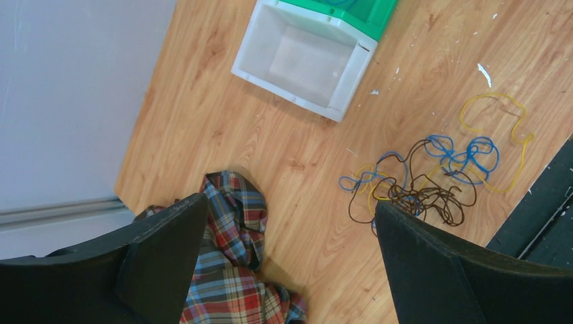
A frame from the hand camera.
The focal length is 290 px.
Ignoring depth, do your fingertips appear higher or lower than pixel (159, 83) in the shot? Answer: The fingertips are lower in the shot.
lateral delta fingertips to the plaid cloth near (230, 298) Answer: 9.0 cm to the left or so.
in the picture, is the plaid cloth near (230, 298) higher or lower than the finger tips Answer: In the picture, the plaid cloth near (230, 298) appears lower than the finger tips.
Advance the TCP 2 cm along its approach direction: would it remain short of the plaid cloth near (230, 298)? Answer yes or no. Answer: yes
